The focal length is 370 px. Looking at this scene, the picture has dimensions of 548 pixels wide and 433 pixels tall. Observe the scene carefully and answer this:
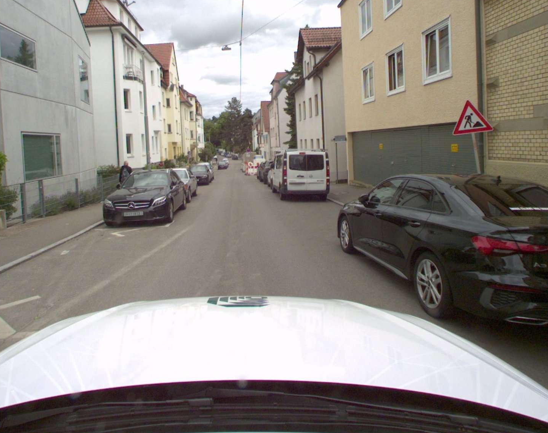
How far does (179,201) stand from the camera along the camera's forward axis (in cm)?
1134

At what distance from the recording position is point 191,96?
59.9 meters

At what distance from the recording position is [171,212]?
9833 mm

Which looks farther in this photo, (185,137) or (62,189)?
(185,137)

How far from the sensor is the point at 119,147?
23.6 metres

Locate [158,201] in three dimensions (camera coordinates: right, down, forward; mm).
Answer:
(-3053, -390, 9400)

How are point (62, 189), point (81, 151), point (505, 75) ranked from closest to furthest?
point (505, 75)
point (62, 189)
point (81, 151)

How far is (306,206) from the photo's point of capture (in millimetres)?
13184

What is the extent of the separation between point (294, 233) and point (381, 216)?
10.1 ft

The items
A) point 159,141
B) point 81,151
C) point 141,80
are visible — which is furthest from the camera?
point 159,141

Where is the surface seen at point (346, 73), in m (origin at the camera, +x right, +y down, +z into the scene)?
(3.54, -6.94, 17.81)

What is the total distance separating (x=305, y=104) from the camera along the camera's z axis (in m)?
28.3

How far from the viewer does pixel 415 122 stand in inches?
467

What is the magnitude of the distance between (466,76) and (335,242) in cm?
538

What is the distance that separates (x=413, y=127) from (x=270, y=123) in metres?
44.9

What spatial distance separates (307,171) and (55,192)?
974 cm

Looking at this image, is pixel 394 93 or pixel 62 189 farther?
pixel 62 189

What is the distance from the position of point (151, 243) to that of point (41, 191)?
25.8 ft

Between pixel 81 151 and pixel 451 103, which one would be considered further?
pixel 81 151

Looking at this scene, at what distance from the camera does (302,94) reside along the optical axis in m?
28.5

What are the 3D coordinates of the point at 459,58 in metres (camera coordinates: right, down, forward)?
(4.55, -3.88, 9.22)

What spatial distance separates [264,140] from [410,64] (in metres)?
57.6

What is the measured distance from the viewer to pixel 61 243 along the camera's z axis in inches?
301
